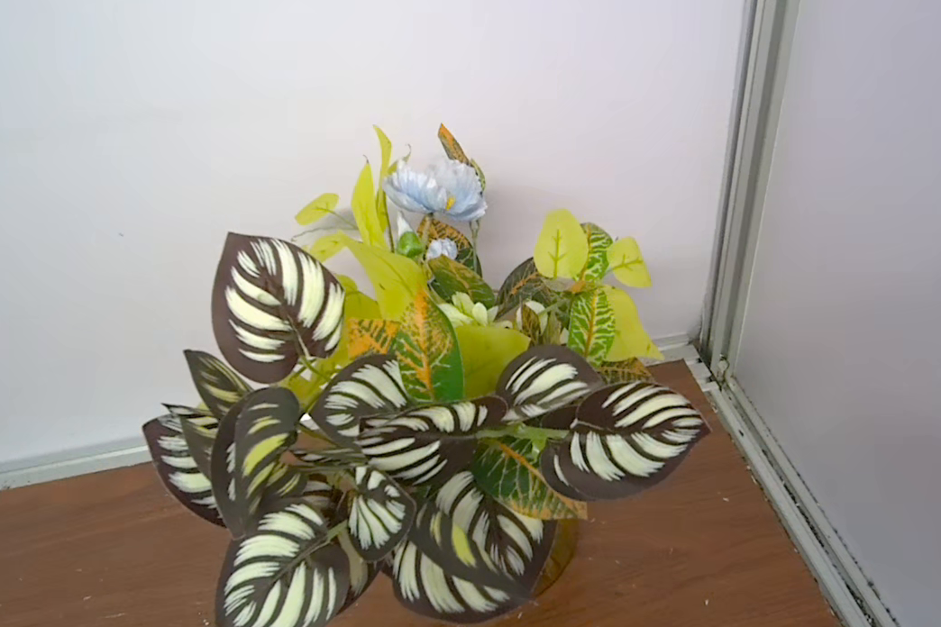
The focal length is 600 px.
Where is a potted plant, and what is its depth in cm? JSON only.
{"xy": [407, 431], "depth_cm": 22.5}
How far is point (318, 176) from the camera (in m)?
0.503
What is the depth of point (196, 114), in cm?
46.4
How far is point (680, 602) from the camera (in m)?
0.445
